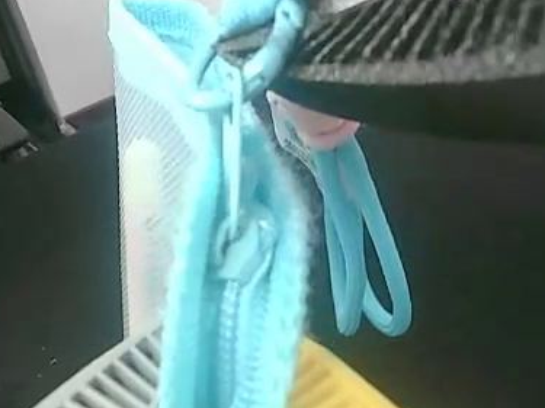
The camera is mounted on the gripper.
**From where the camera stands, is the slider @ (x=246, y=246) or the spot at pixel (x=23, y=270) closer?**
the slider @ (x=246, y=246)

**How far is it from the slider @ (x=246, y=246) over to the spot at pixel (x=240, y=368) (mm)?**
20 mm

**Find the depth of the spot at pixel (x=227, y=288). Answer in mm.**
110 mm

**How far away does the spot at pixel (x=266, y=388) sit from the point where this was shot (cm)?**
10.4 cm

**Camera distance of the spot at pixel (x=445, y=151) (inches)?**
17.2 in

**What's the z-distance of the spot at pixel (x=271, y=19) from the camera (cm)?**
13.9 cm

